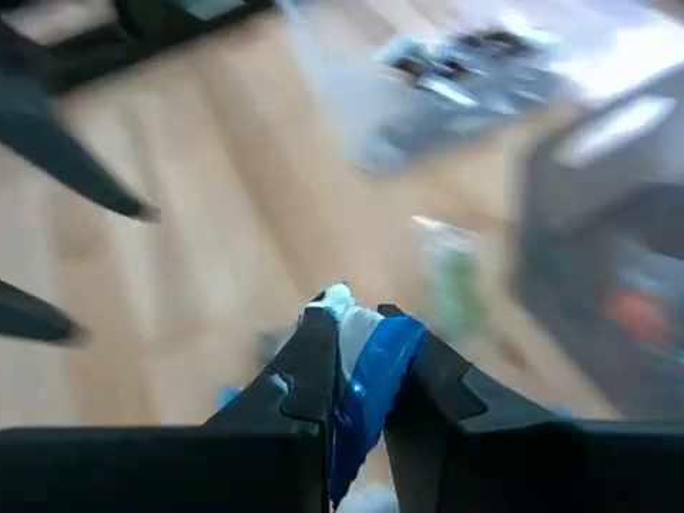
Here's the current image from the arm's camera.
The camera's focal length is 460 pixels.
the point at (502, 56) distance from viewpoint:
304 millimeters
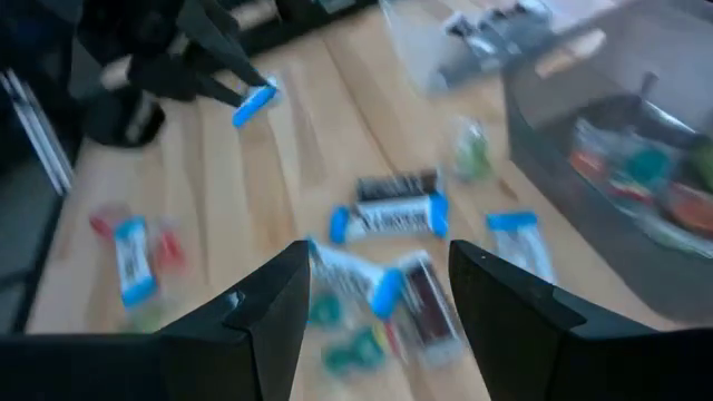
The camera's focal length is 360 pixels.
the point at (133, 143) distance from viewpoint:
280 millimeters
